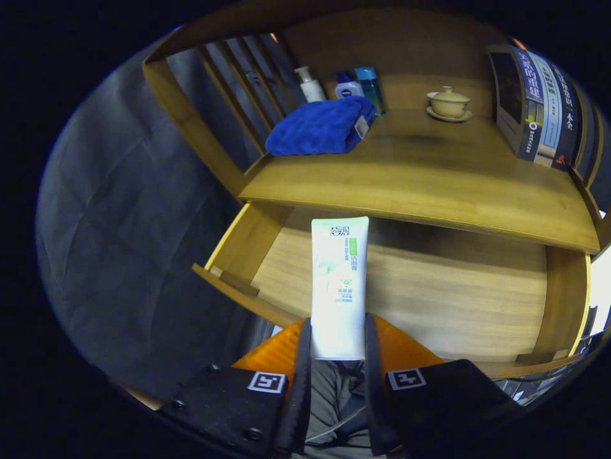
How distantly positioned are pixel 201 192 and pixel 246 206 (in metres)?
0.516

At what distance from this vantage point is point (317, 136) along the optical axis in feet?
0.991

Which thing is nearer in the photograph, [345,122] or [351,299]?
[351,299]

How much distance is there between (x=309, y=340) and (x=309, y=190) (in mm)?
233

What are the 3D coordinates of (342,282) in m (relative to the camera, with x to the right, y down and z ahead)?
(0.023, 0.039, 0.127)

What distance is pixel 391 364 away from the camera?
0.212 ft

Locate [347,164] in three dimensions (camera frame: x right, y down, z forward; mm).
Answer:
(60, -114, 297)

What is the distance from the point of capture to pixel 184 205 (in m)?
0.686

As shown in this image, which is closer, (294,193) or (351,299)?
(351,299)

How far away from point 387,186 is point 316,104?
29.3 centimetres

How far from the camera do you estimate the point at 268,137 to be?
357 millimetres

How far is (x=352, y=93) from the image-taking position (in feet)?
1.234

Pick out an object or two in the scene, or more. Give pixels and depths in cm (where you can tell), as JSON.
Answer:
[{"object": "blue towel", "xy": [319, 127], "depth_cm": 30.6}, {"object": "open drawer", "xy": [434, 299]}]

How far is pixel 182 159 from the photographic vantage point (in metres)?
0.650

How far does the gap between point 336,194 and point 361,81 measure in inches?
13.84

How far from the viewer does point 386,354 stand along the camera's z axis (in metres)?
0.074

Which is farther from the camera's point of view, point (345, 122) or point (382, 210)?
point (345, 122)

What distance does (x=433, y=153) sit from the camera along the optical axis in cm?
25.2
